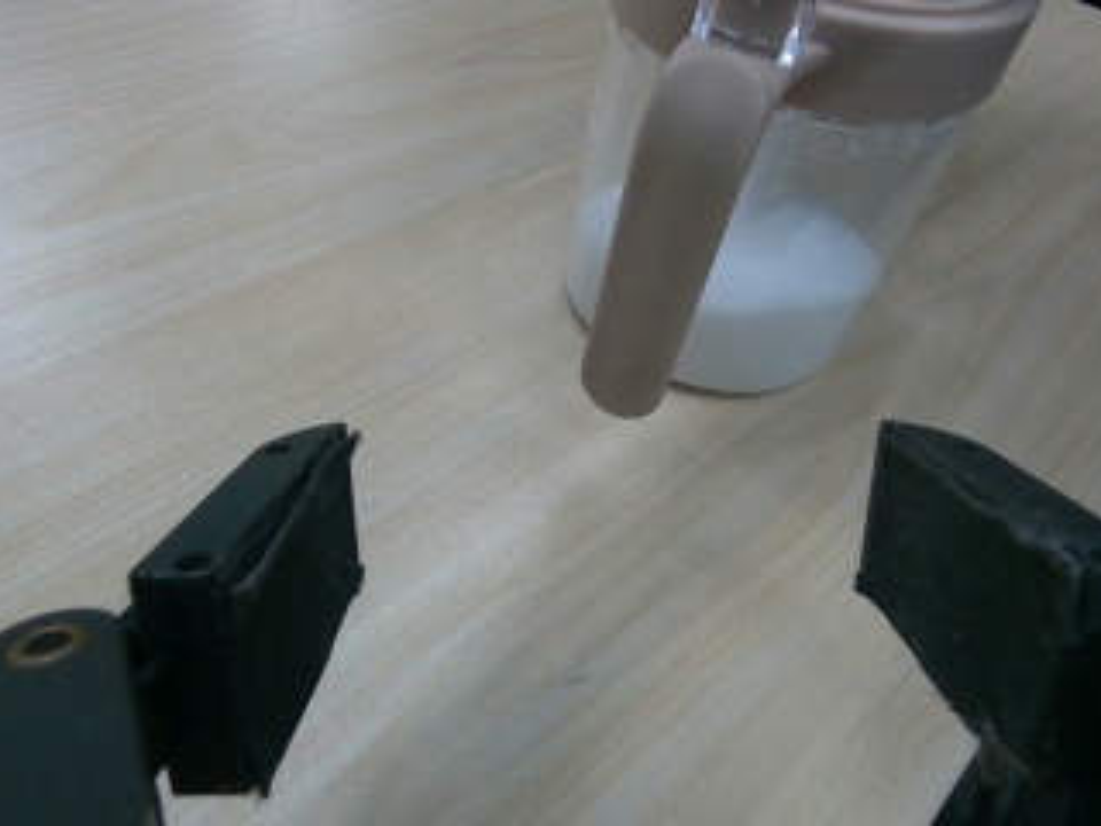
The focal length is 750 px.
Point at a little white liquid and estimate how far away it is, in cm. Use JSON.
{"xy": [793, 273], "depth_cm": 16.3}
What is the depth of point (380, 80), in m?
0.27
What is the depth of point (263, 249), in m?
0.21
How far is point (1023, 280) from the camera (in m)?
0.24
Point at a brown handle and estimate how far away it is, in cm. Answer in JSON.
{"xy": [717, 87], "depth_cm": 11.1}
